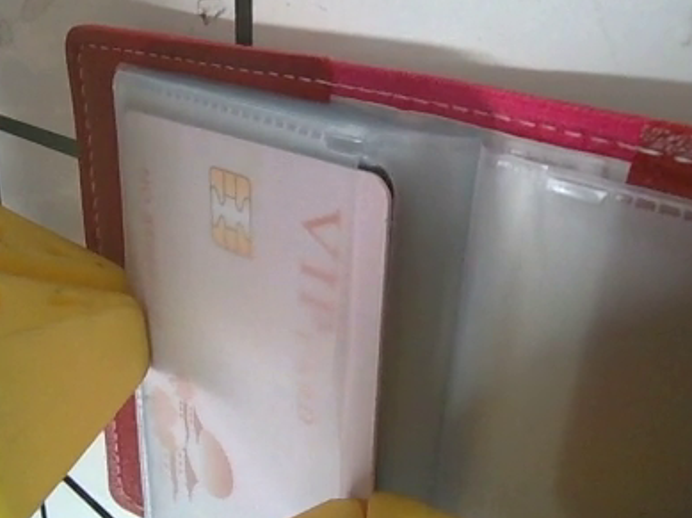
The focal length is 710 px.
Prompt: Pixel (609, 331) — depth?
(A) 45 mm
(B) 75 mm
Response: (B) 75 mm

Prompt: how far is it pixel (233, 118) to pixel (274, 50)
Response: 12 mm

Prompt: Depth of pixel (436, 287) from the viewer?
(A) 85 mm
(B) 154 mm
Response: (A) 85 mm

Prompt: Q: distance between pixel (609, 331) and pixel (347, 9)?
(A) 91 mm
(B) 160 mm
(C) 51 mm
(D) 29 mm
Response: (C) 51 mm

